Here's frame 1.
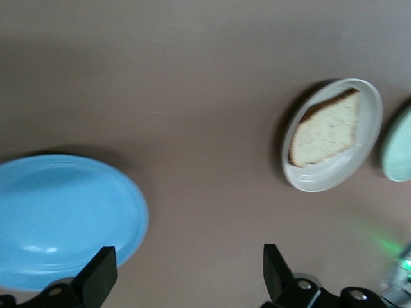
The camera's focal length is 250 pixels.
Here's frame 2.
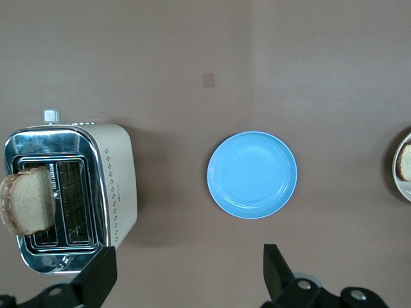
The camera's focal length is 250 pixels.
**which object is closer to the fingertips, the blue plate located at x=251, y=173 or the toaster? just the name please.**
toaster

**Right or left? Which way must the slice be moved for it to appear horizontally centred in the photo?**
right

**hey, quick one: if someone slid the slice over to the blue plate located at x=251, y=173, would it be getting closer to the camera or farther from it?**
farther

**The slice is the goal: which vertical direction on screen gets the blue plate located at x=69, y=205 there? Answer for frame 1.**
up

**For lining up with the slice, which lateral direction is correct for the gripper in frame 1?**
right

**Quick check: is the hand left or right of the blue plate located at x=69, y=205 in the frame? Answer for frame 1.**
right

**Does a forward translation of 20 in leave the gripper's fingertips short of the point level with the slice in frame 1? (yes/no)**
no

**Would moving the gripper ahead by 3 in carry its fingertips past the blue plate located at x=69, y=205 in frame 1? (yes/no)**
no

